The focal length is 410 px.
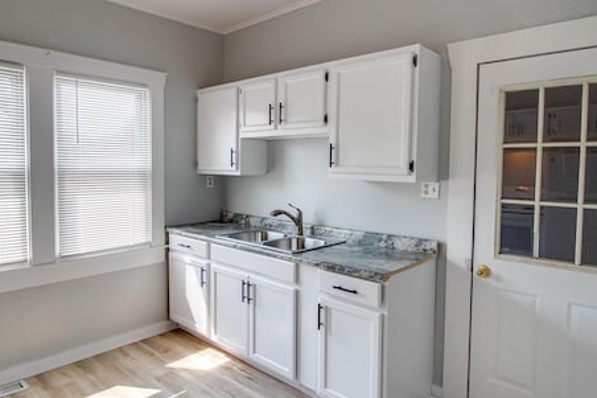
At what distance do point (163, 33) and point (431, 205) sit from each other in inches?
101

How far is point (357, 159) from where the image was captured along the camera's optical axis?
251 centimetres

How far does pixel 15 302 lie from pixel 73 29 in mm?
1949

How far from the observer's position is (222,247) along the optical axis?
2973mm

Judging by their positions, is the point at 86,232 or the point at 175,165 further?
the point at 175,165

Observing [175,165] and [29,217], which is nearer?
[29,217]

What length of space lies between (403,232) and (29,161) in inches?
99.7

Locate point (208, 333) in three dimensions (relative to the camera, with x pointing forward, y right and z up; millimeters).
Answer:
(3145, -710, -1049)

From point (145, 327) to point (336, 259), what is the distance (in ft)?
6.39

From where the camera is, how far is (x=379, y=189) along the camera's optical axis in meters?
2.76

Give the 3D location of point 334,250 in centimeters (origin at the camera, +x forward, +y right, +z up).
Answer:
(266, 23, -34)

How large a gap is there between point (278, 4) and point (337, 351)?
259cm

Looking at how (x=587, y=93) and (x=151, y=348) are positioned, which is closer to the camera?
(x=587, y=93)

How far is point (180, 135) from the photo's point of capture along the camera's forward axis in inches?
140

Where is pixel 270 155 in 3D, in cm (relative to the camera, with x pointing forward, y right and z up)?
(347, -25, 38)

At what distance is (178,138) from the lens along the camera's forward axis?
3539 mm

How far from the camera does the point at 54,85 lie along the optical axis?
275cm

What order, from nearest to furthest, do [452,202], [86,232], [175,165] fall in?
[452,202]
[86,232]
[175,165]

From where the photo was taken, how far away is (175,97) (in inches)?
137

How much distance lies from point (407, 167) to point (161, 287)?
235cm

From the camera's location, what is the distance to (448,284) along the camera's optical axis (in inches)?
97.7

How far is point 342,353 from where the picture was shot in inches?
90.3

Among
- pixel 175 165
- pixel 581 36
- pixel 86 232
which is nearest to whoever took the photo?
pixel 581 36
